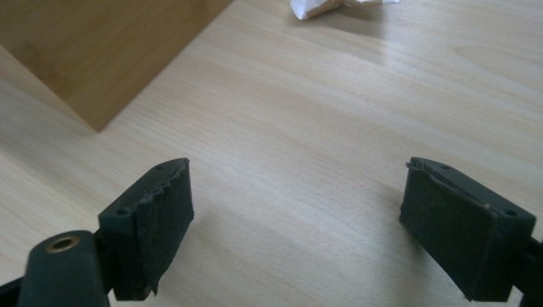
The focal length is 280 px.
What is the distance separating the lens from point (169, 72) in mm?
145

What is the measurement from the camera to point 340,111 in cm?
12.8

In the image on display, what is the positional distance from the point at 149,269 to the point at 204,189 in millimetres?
51

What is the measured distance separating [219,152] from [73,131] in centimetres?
7.2

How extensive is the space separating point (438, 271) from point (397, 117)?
2.54 inches

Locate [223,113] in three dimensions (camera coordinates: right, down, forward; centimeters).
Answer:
(-2.2, -1.9, 13.1)

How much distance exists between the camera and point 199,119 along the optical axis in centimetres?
13.0

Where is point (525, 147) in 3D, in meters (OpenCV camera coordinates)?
(0.105, -0.002, 0.114)

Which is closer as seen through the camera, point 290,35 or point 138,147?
point 138,147

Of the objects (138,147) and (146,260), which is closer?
(146,260)

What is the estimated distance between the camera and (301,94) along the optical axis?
13.4 centimetres

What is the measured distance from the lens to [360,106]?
128 millimetres

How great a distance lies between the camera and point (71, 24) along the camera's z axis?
0.325 ft

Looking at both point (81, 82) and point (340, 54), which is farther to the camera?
point (340, 54)

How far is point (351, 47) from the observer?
147 millimetres

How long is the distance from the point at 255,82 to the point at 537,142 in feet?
0.408

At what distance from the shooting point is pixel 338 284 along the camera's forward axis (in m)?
0.094
